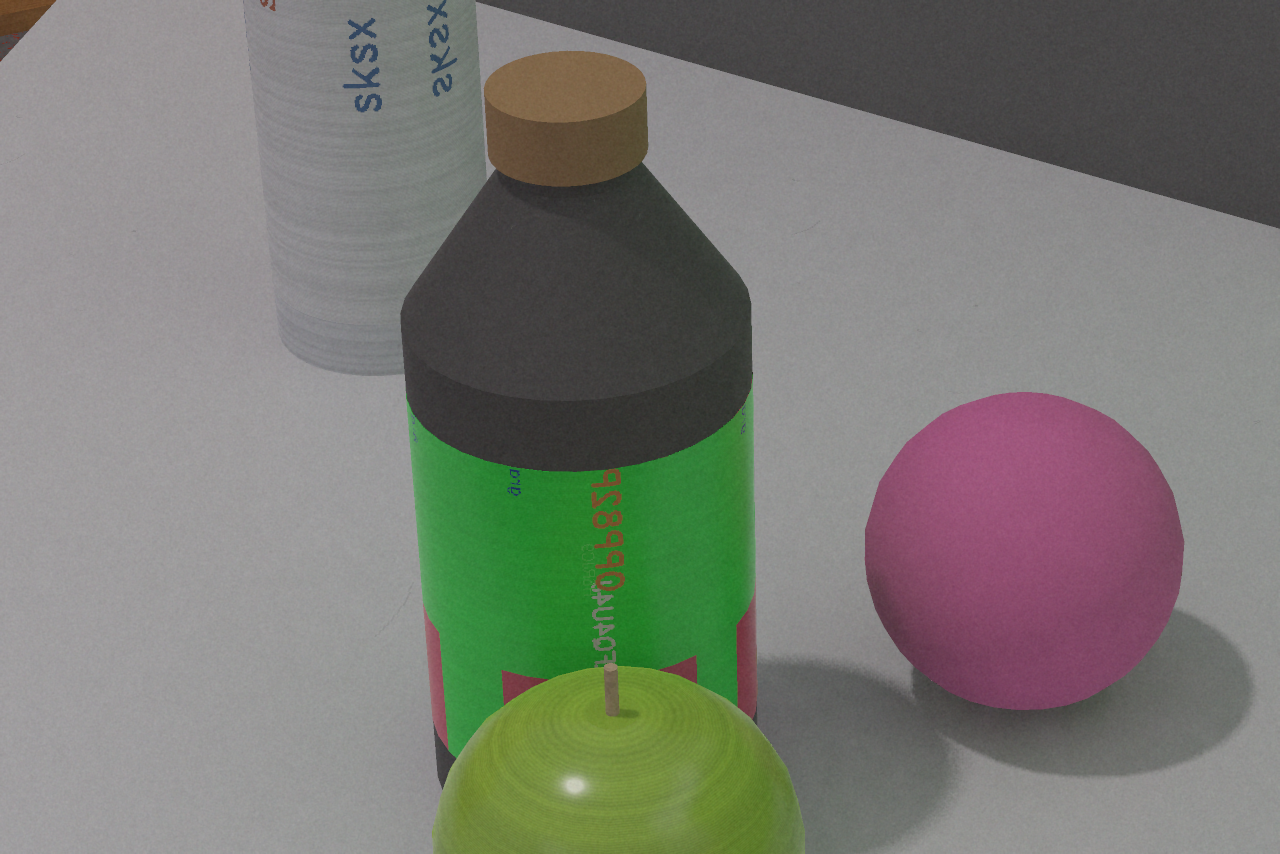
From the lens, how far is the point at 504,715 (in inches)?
23.10

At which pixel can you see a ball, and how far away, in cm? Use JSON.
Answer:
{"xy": [1024, 551], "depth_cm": 63.7}

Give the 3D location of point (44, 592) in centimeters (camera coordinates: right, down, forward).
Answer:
(-13.6, 3.8, 72.7)

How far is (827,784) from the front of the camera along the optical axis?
25.97 inches

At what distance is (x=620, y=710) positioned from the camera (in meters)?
0.578

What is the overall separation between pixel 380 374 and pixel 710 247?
211 mm

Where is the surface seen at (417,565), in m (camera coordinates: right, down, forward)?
(-0.051, 0.032, 0.732)

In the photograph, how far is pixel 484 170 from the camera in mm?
802

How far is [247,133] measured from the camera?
0.921 m

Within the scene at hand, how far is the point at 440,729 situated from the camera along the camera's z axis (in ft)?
2.134

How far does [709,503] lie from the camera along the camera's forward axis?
609 millimetres

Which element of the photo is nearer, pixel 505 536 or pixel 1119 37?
pixel 505 536

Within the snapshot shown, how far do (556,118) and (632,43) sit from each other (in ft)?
1.283

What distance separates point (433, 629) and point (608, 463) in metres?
0.066

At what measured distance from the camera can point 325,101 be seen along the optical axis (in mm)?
764

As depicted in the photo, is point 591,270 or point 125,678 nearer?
point 591,270

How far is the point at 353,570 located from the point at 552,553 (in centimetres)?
13.8

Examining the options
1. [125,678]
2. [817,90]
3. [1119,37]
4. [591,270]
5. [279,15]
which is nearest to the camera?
[591,270]
